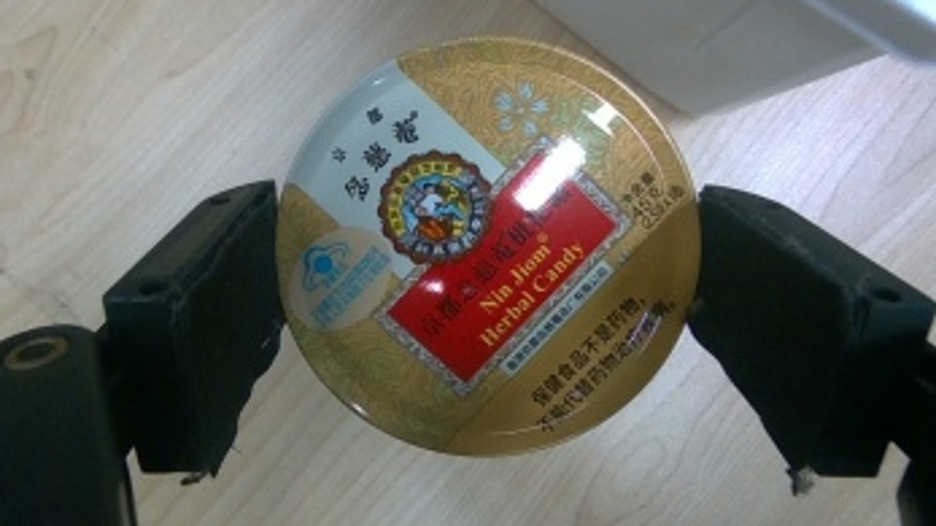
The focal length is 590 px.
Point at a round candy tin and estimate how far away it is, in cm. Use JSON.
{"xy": [489, 246], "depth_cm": 8.7}
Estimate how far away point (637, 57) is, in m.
0.189
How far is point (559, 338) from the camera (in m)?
0.089
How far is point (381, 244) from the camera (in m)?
0.088
